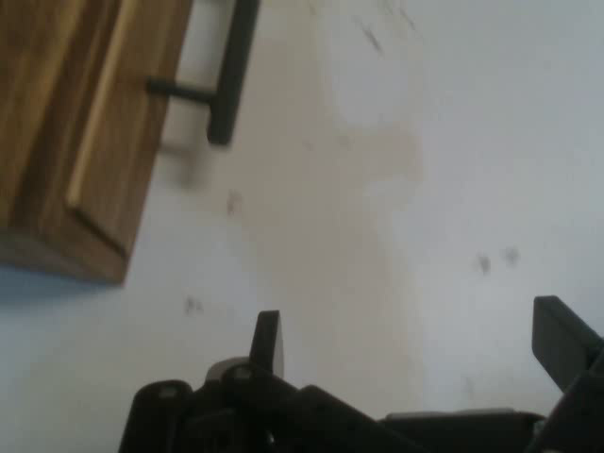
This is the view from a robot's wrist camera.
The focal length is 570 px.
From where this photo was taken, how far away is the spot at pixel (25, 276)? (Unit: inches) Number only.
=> 14.4
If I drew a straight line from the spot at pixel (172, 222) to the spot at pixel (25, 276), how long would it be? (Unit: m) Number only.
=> 0.097
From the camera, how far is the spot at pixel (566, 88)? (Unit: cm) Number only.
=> 43.5
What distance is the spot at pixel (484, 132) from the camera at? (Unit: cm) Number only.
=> 41.9
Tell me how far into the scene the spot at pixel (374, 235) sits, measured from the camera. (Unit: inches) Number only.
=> 15.4
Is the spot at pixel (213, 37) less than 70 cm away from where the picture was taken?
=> yes
